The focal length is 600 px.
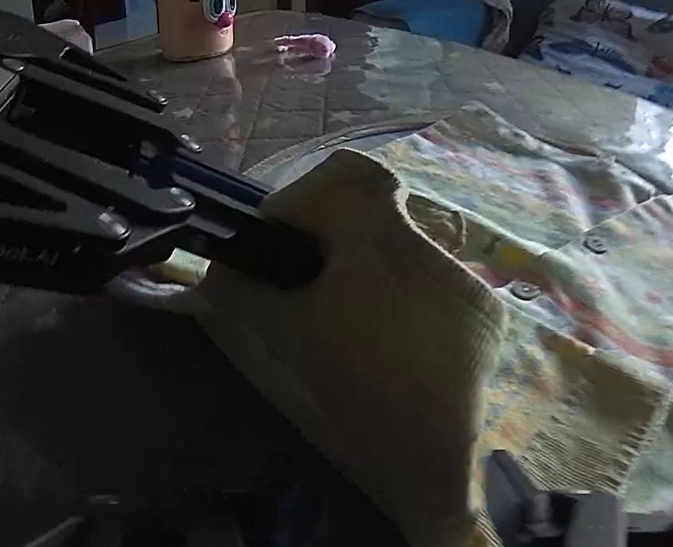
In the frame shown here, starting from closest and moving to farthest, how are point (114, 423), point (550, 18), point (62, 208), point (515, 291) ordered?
1. point (62, 208)
2. point (114, 423)
3. point (515, 291)
4. point (550, 18)

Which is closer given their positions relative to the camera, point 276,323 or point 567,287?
point 276,323

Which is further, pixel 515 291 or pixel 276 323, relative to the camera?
pixel 515 291

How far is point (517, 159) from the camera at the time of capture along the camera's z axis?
39.8 centimetres

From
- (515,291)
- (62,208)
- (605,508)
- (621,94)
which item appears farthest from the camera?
(621,94)

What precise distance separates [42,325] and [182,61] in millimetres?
436

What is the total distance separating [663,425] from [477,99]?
14.60 inches

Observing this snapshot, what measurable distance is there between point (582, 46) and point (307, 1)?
5.238 feet

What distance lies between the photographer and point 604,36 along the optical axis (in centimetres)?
157.1

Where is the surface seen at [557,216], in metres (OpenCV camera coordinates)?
(0.129, -0.035, 0.333)

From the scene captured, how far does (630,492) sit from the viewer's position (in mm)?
172

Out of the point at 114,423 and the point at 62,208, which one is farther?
the point at 114,423

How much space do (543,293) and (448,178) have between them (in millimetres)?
129

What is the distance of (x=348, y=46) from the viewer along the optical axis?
642 millimetres

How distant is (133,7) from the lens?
13.643 ft

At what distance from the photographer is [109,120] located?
0.169 metres

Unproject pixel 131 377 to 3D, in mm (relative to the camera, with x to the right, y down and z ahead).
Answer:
(-83, 40, 227)

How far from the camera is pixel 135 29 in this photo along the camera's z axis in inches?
156.54

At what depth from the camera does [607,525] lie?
75mm

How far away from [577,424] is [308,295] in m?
0.105

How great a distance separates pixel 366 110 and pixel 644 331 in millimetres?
295

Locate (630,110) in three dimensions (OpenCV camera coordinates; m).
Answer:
(0.278, -0.163, 0.510)

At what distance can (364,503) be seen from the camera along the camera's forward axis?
177 millimetres
